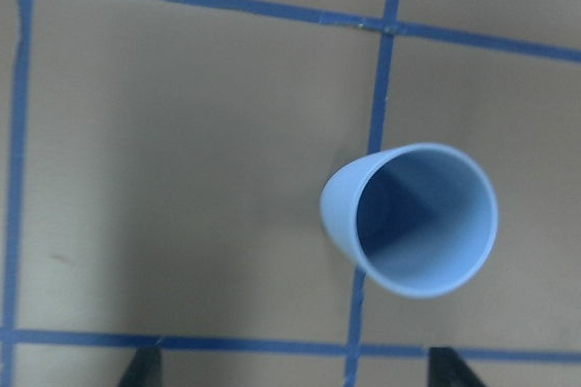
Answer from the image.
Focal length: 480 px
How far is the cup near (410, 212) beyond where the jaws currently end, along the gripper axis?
Something like 17.1 cm.
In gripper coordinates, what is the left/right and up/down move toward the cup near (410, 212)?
It's 9.3 cm to the right and 2.4 cm up.
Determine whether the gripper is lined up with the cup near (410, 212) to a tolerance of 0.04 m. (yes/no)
No.
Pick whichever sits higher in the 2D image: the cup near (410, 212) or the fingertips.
In the 2D image, the cup near (410, 212) appears higher than the fingertips.
